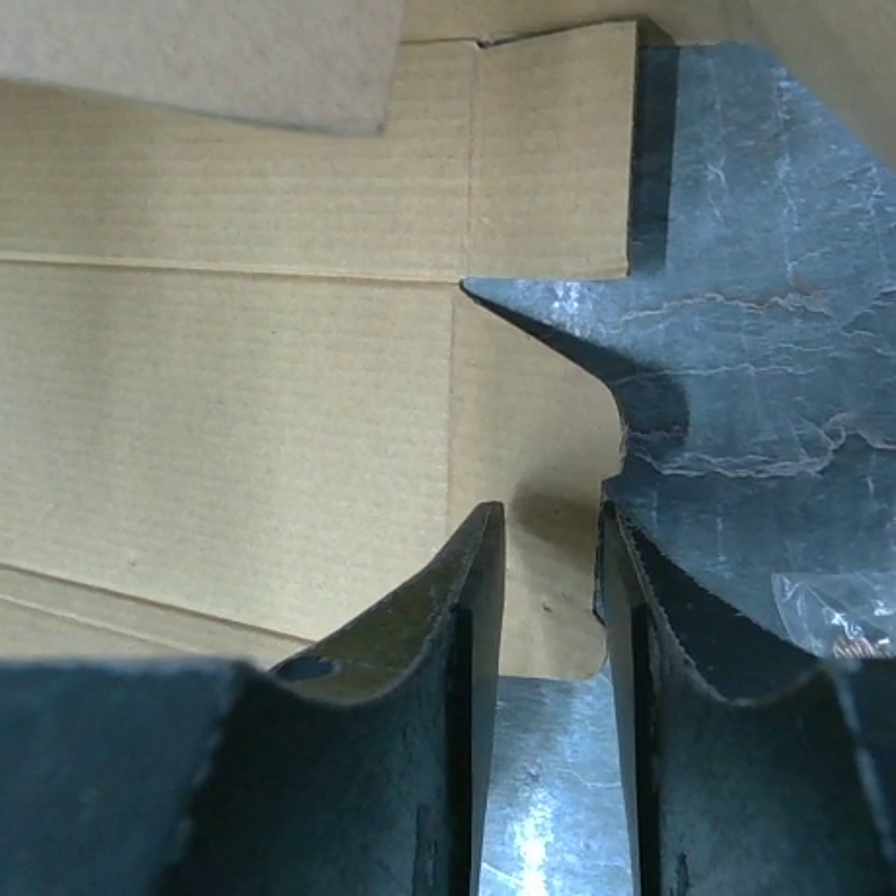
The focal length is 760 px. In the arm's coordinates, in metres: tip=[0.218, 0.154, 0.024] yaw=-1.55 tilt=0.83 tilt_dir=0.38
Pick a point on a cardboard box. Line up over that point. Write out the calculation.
Cardboard box: at (228, 408)
Spot straight below the gripper: (571, 509)
Gap right in the image ≈ -0.091 m
Gap up in the image ≈ 0.020 m
Image right, in the arm's axes = (cos(yaw), sin(yaw)) = (cos(-1.55), sin(-1.55)) = (0.021, -1.000)
Image up, in the arm's axes = (-sin(yaw), cos(yaw)) = (1.000, 0.021)
Move = gap right × image right + gap up × image up = -0.091 × (0.021, -1.000) + 0.020 × (1.000, 0.021) = (0.018, 0.091) m
Goal = tip + move = (0.218, 0.154) + (0.018, 0.091) = (0.236, 0.245) m
Length of the move = √(0.018² + 0.091²) = 0.093 m
Already lined up (within 0.02 m)? 0.093 ≥ 0.02, so no
